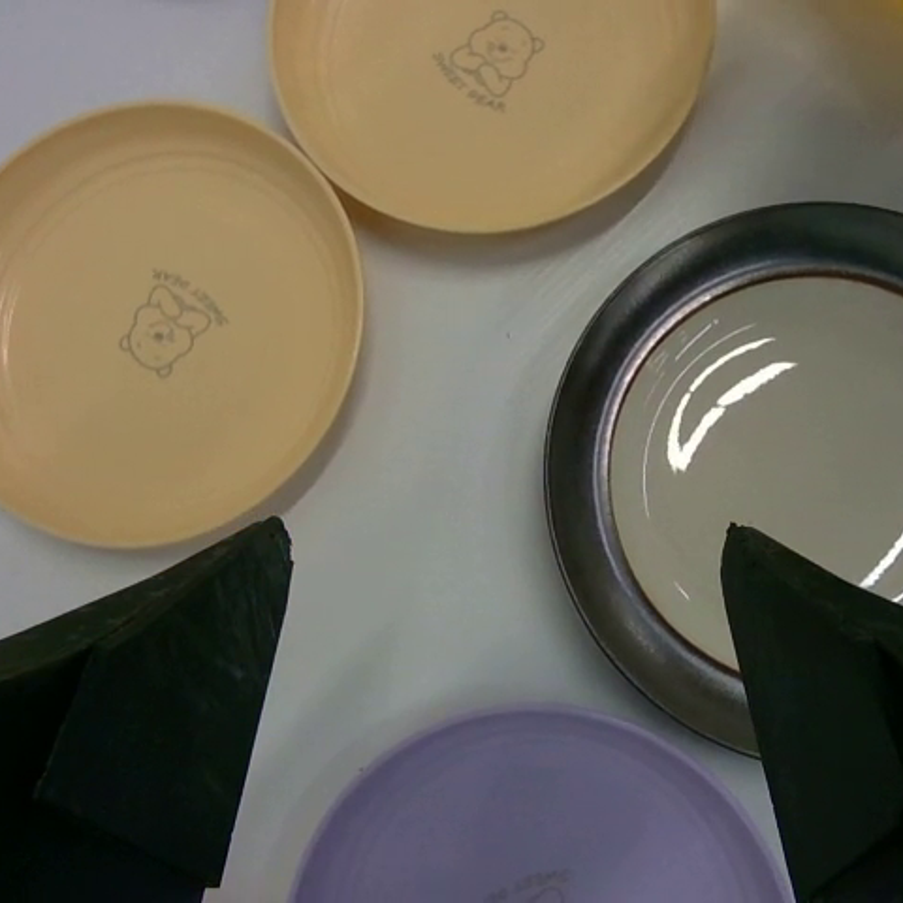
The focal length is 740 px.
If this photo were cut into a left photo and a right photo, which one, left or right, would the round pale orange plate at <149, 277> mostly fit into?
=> Left.
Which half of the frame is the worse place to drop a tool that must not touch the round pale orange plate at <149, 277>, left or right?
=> Left.
